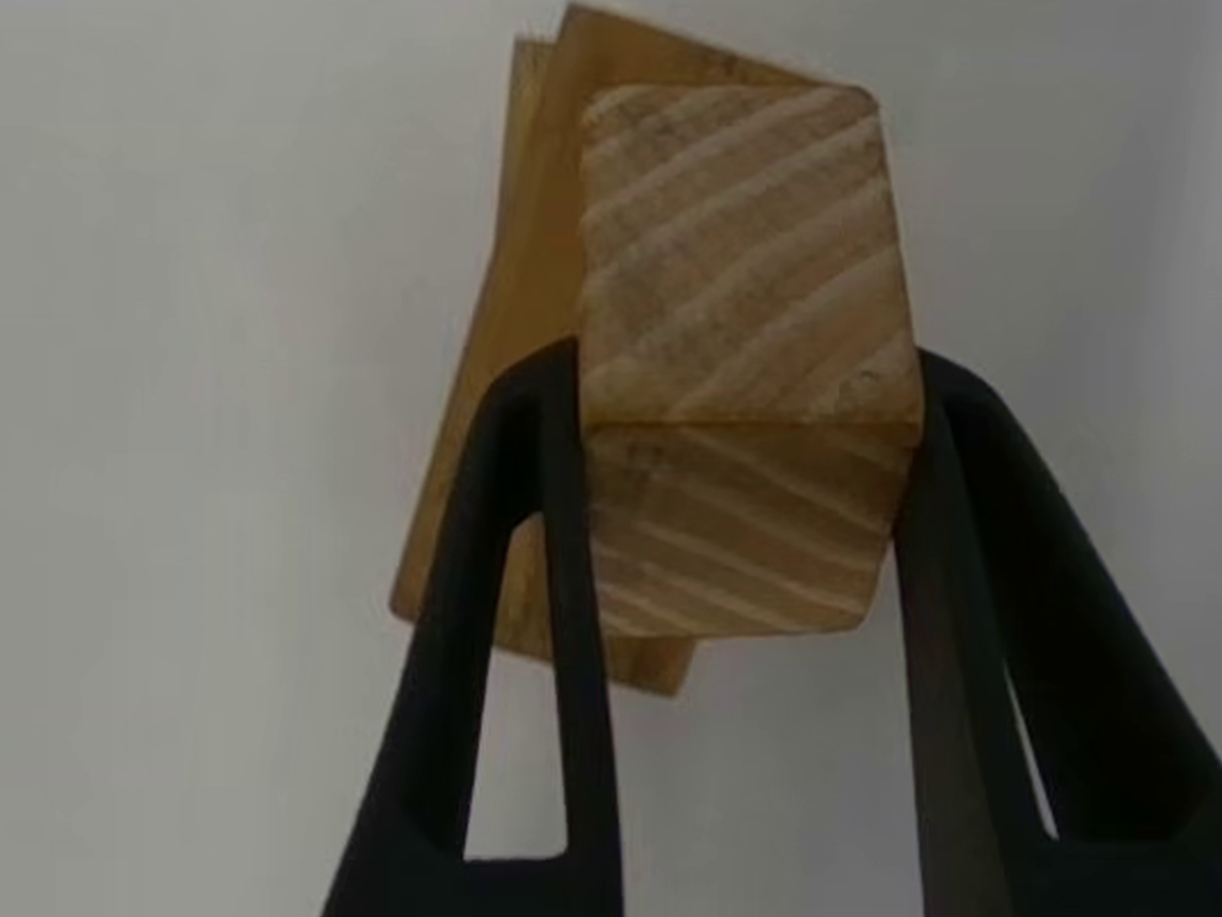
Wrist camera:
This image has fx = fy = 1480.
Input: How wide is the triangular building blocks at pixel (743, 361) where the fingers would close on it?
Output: approximately 2.5 cm
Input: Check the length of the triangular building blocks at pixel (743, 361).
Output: approximately 4.7 cm
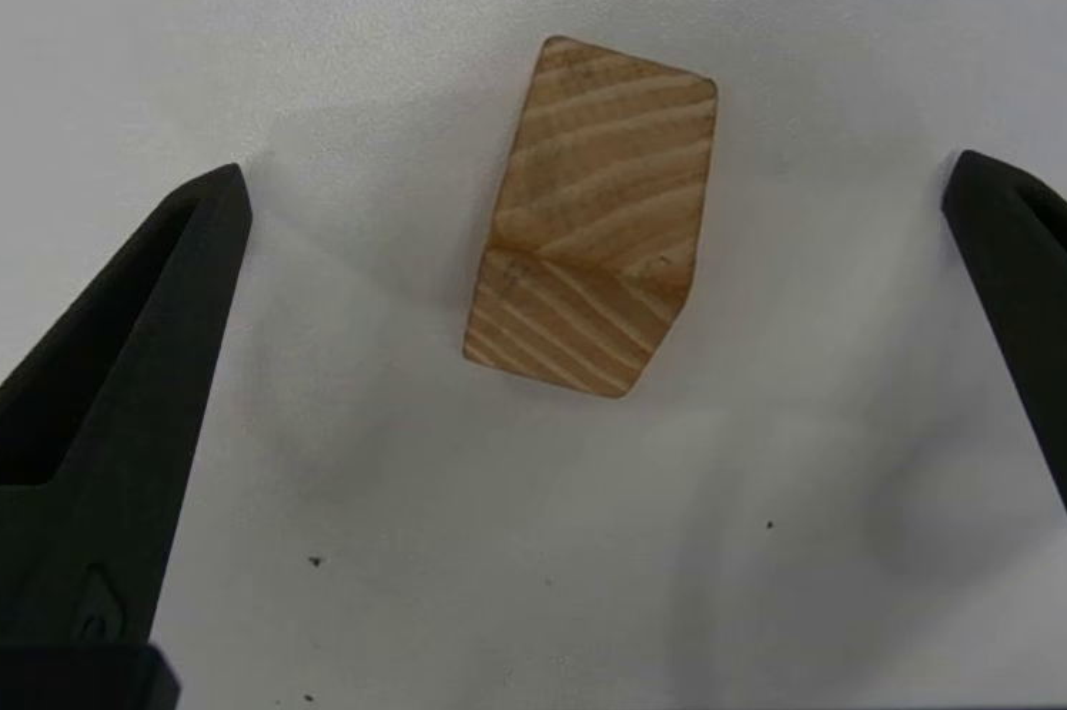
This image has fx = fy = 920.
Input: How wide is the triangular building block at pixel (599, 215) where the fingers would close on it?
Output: approximately 2.4 cm
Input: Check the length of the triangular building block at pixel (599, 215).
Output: approximately 4.6 cm
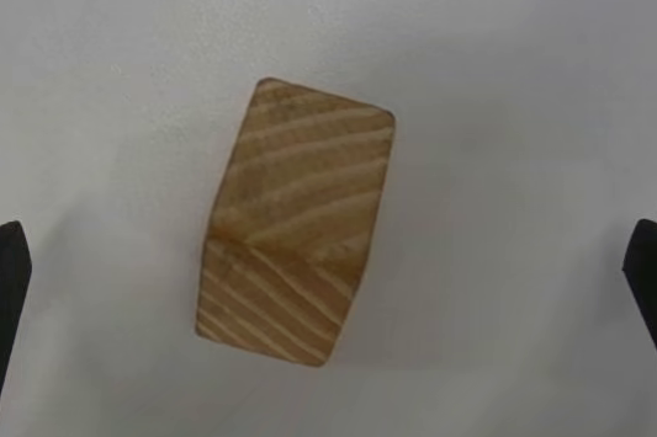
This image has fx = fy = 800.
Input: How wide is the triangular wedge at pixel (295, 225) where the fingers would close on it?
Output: approximately 2.4 cm
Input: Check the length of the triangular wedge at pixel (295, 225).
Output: approximately 4.7 cm
